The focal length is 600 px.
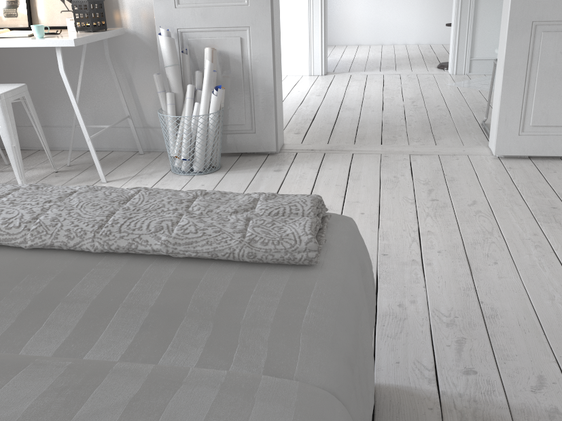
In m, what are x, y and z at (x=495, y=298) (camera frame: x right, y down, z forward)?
(0.74, 0.30, 2.06)

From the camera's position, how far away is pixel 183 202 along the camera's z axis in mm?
1323

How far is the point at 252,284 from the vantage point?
3.56ft

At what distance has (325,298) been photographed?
1.05 meters

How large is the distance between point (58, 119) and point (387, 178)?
2197mm

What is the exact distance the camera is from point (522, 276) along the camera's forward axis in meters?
2.19

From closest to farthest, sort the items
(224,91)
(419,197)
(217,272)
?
(217,272) < (419,197) < (224,91)

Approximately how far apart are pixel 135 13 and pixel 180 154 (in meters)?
0.95

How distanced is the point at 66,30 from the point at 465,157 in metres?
2.48

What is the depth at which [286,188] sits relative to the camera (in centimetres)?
319

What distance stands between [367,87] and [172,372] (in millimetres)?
5322

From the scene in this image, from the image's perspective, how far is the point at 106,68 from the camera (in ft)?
12.4

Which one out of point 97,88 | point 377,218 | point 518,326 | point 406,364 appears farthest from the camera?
point 97,88

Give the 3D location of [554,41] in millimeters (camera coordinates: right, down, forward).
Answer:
(1476, -912, 3260)

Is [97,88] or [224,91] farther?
[97,88]

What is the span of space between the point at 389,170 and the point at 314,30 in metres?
3.45

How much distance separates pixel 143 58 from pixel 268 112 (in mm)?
850

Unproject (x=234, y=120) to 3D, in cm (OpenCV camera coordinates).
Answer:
(-28, -55, 368)

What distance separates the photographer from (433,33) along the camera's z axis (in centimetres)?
887

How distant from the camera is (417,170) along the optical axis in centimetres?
341

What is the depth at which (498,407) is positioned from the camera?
1542mm

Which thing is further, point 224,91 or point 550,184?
point 224,91

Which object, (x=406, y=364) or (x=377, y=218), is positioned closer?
(x=406, y=364)
